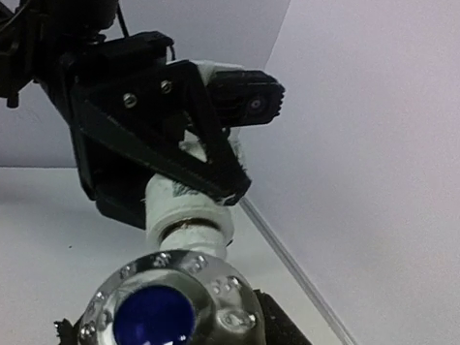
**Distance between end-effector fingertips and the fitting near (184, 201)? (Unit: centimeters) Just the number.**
5

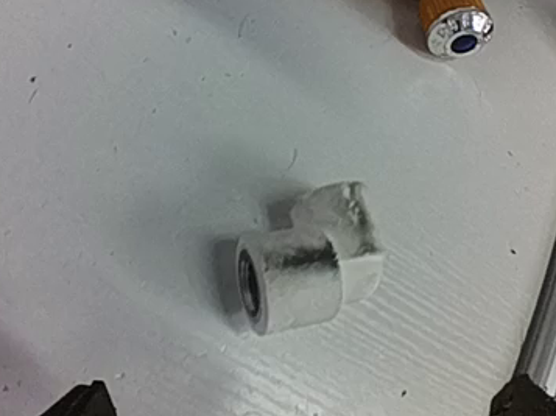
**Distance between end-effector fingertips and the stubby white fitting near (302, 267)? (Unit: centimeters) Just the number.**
9

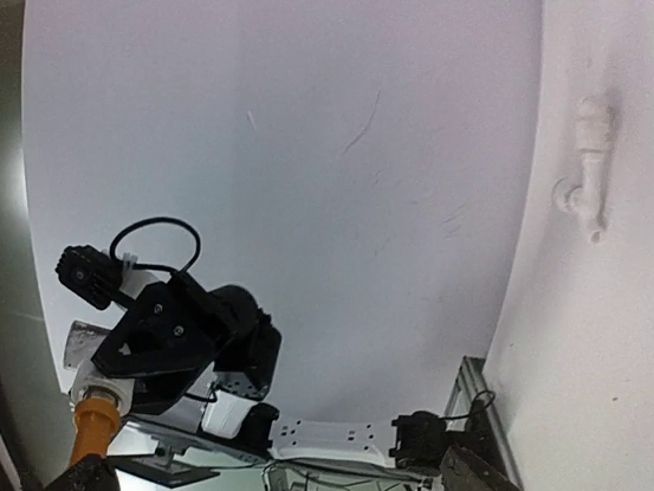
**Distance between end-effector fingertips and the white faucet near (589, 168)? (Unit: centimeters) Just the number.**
42

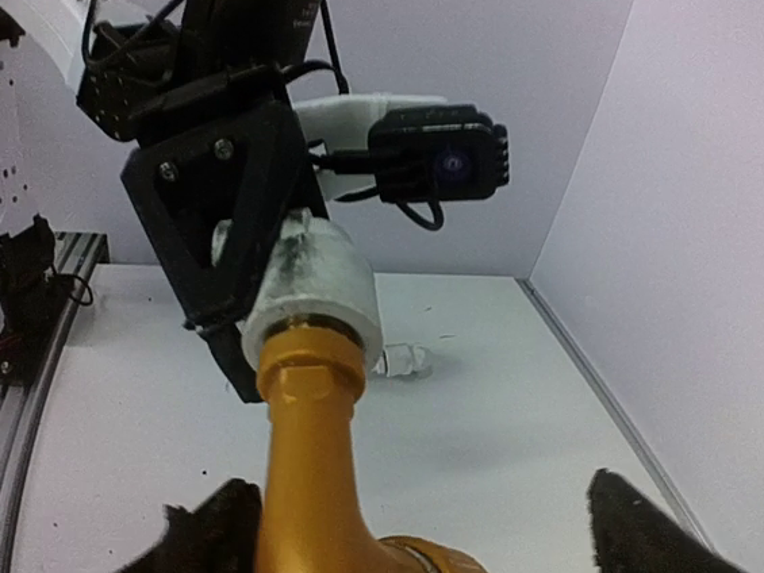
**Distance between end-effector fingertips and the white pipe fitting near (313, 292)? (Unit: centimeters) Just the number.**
6

